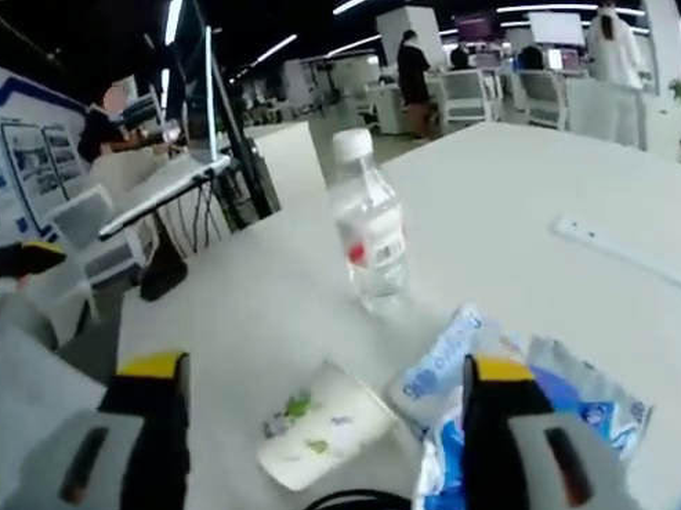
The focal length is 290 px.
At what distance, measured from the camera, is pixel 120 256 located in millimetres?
1289

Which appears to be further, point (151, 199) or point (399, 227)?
point (151, 199)

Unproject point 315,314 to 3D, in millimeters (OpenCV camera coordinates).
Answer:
(-27, 65, 313)

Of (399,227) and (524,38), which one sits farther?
(524,38)

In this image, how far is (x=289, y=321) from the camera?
31.3cm

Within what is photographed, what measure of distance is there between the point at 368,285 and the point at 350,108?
508.0cm

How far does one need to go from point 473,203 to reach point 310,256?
0.890ft

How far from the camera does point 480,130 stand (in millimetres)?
792

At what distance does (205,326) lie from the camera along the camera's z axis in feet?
1.082

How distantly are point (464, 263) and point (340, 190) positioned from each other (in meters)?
0.181

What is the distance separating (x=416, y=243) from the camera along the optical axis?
1.244 ft

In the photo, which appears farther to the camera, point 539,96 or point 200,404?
point 539,96

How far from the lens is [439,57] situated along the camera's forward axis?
4.216 metres

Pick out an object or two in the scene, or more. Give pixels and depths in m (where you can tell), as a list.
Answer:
- white power strip (629, 256)
- stand (165, 270): 0.437 m
- bottle (370, 231): 0.236 m
- cup (318, 425): 0.147 m

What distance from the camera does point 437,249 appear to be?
358 millimetres

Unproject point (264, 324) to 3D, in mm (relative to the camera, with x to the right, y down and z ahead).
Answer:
(-86, 80, 317)

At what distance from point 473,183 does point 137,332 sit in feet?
2.027

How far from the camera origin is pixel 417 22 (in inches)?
152.51
